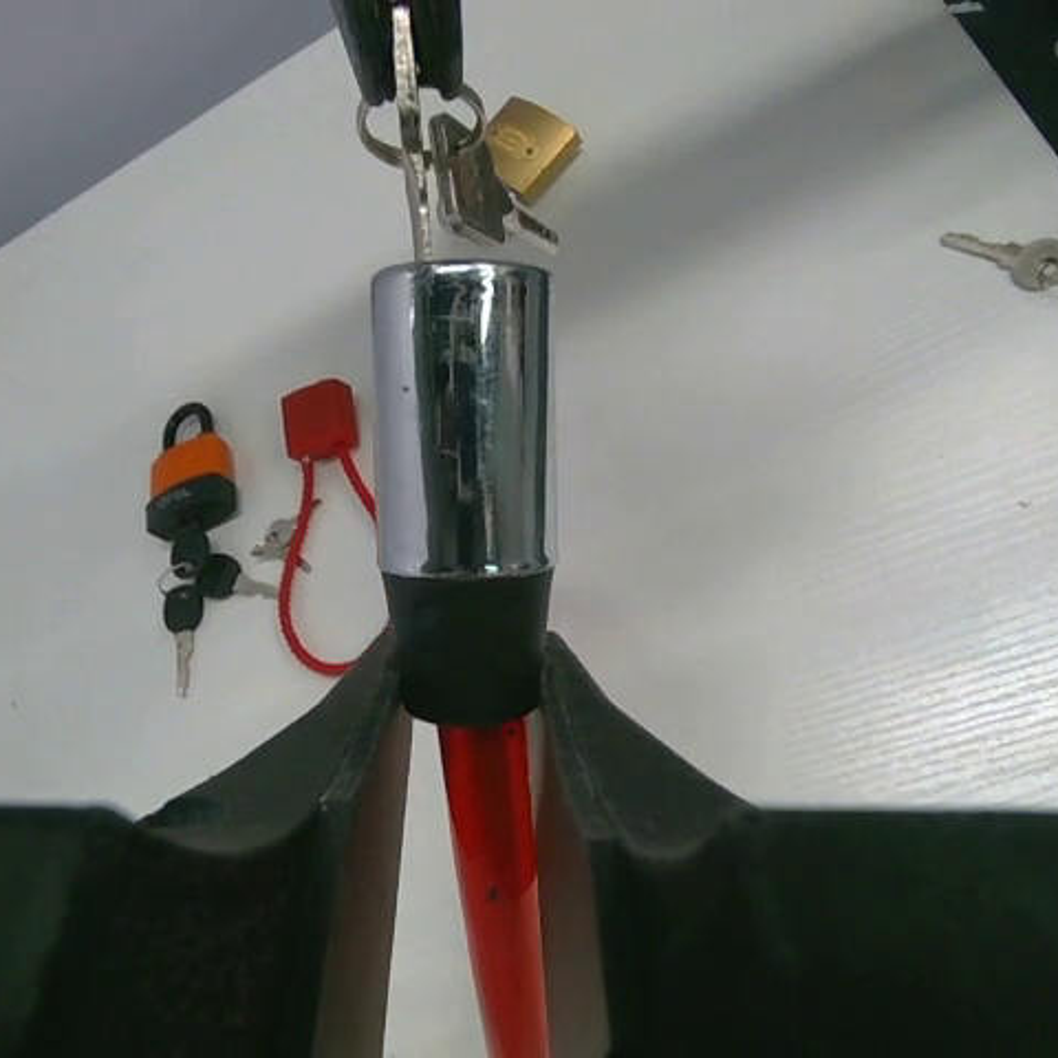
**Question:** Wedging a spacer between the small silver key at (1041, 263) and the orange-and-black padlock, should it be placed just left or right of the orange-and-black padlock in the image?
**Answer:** Right.

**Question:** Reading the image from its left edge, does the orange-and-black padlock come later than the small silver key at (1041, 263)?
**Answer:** No.

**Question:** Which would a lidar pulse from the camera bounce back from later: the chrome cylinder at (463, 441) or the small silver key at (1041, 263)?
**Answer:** The small silver key.

